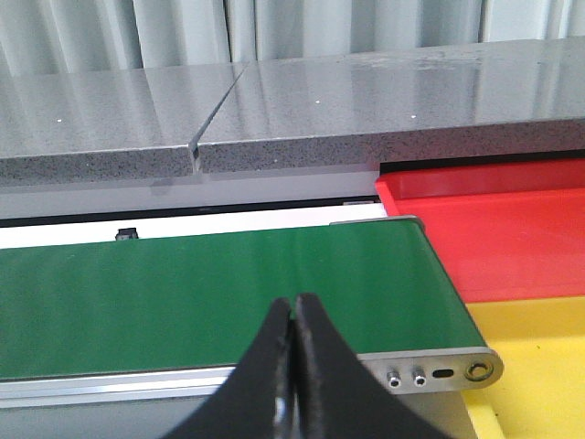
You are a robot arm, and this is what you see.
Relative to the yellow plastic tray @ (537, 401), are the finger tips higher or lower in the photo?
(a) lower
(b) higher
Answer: b
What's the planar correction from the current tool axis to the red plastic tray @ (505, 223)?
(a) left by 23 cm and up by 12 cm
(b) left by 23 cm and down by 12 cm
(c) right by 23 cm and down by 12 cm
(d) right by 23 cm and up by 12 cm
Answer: c
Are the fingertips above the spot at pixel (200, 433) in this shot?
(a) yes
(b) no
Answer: a
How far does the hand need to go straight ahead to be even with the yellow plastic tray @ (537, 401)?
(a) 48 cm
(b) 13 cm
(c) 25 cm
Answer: b
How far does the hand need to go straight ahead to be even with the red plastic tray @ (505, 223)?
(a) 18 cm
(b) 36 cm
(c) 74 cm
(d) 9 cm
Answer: b
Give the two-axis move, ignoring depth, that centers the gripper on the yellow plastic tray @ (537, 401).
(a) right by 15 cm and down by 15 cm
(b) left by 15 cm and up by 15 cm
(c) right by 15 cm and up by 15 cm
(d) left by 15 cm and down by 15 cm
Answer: a
